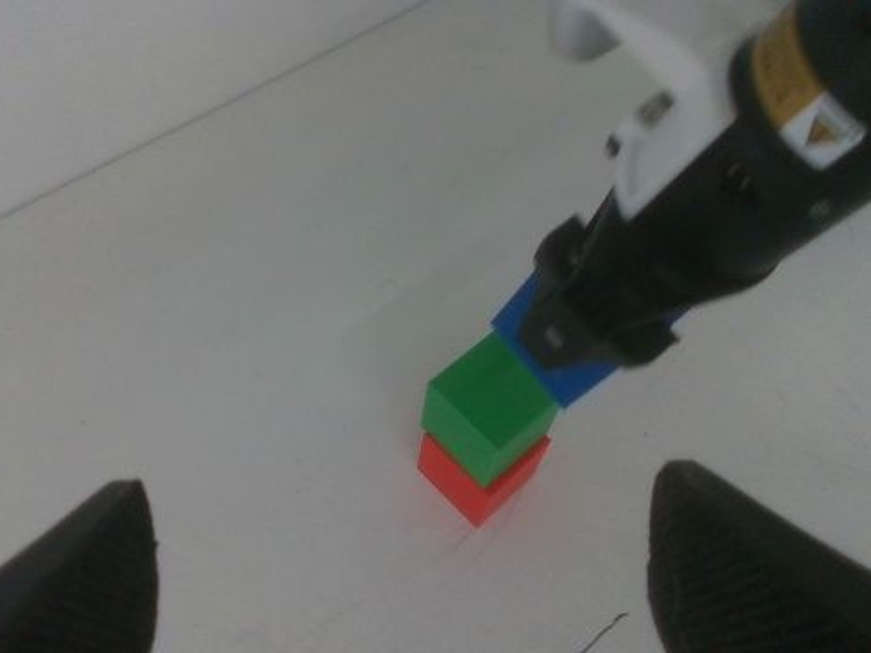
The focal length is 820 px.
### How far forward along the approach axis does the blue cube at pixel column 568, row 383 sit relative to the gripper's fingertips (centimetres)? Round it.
That'd be 20 cm.

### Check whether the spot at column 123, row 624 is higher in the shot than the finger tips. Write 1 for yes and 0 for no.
0.

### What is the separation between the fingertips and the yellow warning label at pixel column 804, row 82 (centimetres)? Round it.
15 cm away.

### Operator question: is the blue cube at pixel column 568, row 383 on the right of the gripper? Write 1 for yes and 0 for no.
1

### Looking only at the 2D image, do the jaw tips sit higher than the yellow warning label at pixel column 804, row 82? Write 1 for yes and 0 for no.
0.

